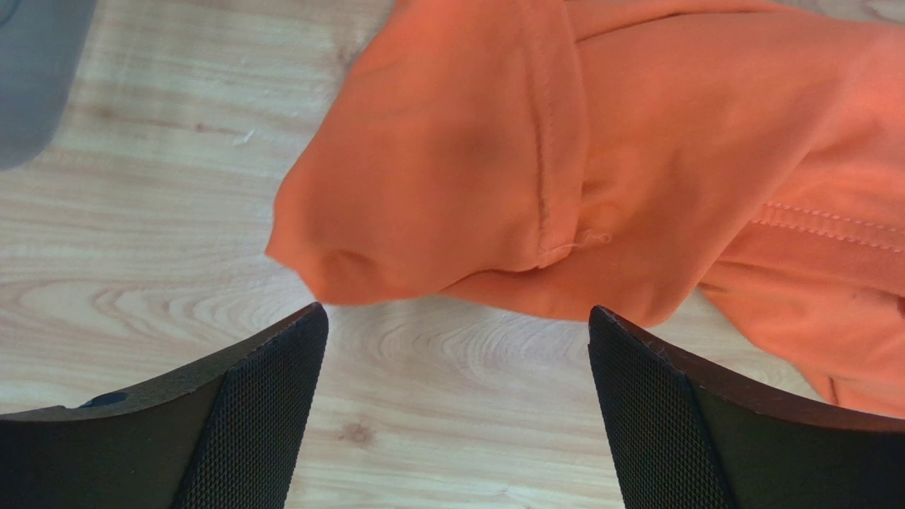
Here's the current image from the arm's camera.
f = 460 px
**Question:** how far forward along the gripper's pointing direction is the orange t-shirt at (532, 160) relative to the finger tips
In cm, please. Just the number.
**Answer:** 6.2

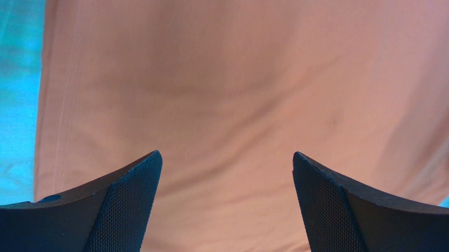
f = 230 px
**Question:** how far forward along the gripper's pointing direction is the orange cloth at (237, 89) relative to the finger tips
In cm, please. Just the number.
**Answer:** 8.5

